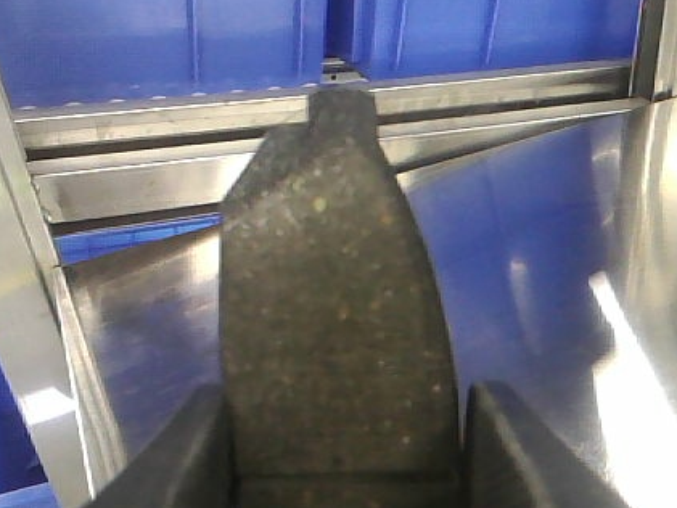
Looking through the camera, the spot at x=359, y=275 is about 11.3 centimetres away.
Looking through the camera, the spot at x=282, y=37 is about 74.0 centimetres away.
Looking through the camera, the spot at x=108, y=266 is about 59.9 centimetres away.
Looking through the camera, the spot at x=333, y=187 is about 11.0 centimetres away.
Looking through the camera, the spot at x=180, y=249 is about 61.1 centimetres away.
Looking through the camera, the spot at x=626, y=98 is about 80.0 centimetres away.
